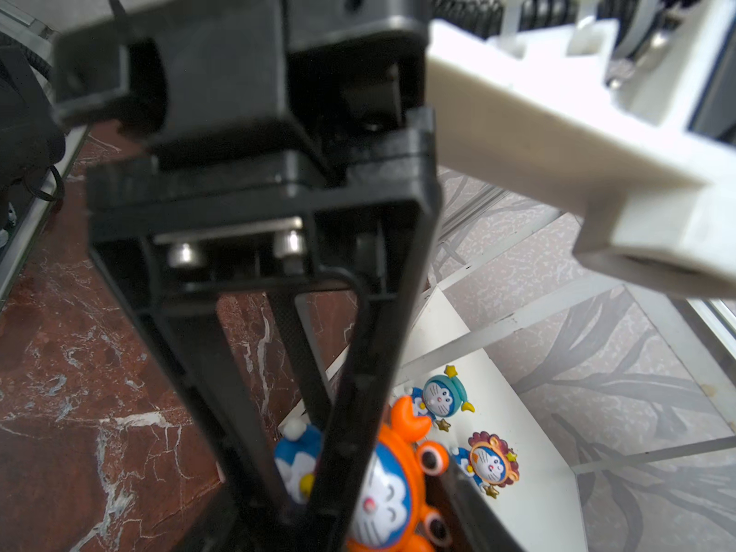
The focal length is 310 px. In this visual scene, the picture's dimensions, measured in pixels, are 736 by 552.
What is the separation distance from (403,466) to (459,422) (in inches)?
9.82

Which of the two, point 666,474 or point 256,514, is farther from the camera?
point 666,474

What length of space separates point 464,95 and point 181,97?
0.181 feet

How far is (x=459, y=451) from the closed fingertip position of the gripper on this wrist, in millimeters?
208

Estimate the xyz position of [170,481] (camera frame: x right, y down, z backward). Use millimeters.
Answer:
(-169, 164, -250)

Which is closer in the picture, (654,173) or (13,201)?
(654,173)

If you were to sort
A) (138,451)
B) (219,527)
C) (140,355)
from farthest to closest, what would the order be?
(140,355), (138,451), (219,527)

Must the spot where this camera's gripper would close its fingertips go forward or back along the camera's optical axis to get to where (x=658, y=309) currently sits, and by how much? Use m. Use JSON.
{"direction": "forward", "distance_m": 0.075}

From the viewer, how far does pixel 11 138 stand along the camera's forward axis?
6.75 inches

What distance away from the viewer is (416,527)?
3.10 inches

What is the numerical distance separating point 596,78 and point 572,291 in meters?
0.128

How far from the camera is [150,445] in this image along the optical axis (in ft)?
0.826

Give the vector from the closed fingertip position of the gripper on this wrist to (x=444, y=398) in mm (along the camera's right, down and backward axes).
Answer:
(65, 35, -144)

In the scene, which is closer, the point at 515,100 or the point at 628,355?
the point at 515,100

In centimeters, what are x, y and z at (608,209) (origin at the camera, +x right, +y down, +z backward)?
(5.6, -1.5, -7.8)

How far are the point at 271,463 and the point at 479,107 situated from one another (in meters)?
0.089

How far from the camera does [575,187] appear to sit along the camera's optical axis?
0.267 ft

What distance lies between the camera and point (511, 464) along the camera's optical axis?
0.241 m

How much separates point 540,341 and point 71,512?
28.11 inches

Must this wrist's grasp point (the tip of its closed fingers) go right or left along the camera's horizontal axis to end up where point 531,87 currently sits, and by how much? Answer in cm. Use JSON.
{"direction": "right", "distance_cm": 4.1}

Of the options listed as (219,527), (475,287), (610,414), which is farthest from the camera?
(475,287)

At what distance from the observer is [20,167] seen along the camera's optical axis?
0.602 ft

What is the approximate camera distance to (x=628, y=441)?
1.734ft

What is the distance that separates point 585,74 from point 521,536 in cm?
33.8

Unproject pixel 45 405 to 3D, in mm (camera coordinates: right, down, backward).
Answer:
(-248, 93, -217)

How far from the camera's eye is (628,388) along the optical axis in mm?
546

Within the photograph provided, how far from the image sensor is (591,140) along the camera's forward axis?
6.6 centimetres
